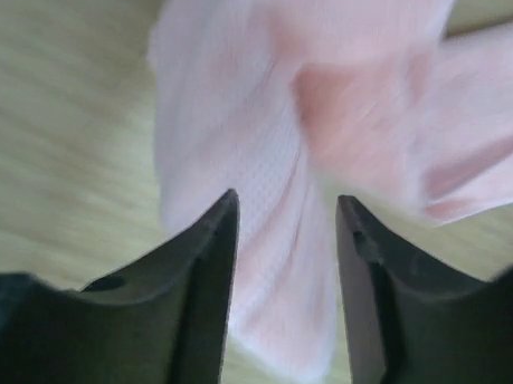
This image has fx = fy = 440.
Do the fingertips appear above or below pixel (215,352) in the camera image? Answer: above
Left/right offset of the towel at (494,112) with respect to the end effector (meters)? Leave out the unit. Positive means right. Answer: +0.138
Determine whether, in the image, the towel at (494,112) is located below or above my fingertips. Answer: above
